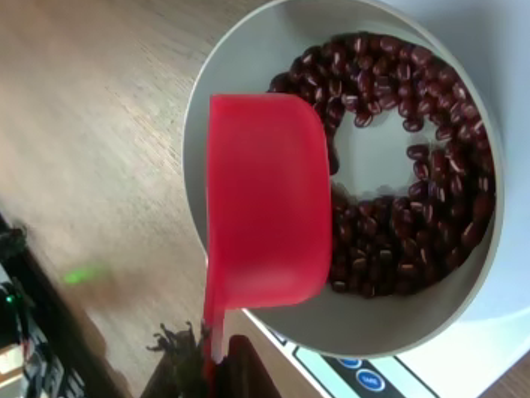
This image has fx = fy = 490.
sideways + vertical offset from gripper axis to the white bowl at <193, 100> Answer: 1.1 centimeters to the left, then 2.0 centimeters up.
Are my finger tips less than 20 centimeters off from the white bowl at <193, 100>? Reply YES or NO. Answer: YES.
